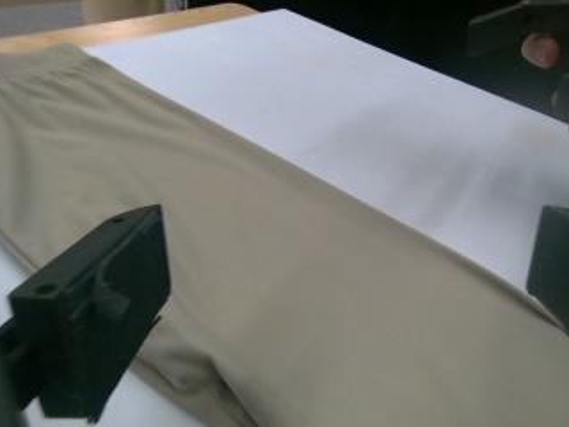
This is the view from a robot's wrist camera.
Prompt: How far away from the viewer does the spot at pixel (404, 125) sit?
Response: ~15.7 in

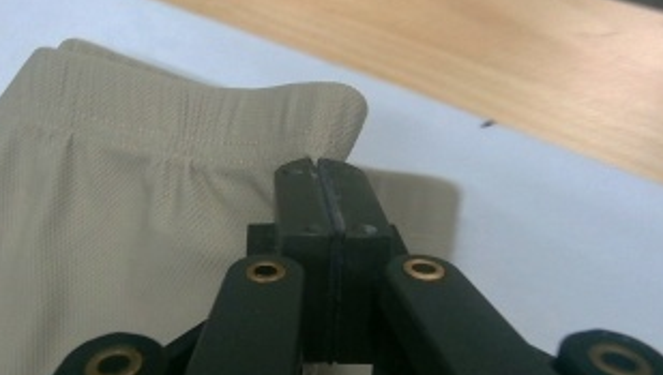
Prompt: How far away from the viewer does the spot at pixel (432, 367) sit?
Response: ~2.3 in

